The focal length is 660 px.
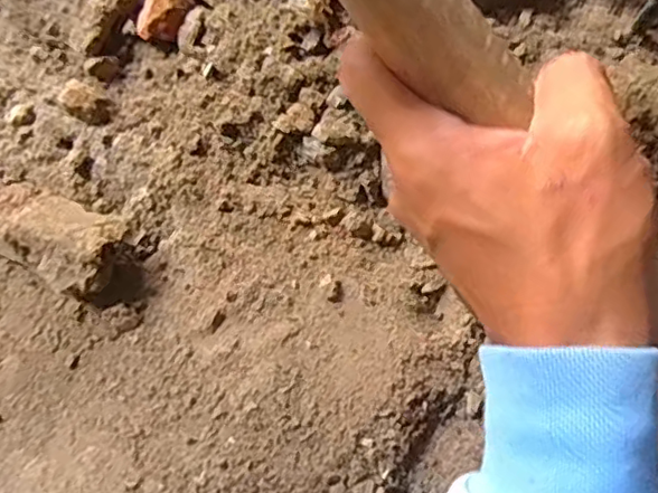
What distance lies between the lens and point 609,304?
0.188 meters

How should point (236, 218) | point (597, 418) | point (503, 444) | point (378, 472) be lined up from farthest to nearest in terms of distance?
point (236, 218) > point (378, 472) > point (503, 444) > point (597, 418)

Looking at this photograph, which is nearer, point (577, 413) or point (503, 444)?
point (577, 413)

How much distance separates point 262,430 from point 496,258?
0.281m

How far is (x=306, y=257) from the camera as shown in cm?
47.7

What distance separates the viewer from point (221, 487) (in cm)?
42.3

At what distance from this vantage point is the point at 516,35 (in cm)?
54.4

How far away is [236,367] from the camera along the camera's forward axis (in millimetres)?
452

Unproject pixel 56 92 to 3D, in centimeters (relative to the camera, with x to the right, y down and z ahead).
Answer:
(-21.1, -11.9, 53.3)

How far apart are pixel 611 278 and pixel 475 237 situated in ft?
0.136

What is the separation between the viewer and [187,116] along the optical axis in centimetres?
52.2

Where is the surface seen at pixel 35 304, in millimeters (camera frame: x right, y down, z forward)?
(-206, 42, 476)

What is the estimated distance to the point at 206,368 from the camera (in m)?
0.454

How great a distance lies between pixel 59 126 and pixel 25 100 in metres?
0.035

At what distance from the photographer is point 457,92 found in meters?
0.211

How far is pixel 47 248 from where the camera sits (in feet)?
1.484

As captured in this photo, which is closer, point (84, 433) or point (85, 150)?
point (84, 433)

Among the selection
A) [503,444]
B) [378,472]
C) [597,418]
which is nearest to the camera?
[597,418]

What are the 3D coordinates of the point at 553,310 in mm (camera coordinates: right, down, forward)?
(67, 19, 192)

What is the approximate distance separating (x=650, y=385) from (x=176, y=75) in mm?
453

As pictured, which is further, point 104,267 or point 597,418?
point 104,267

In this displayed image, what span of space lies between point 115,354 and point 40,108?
0.675ft

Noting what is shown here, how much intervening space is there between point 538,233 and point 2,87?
47.5 cm
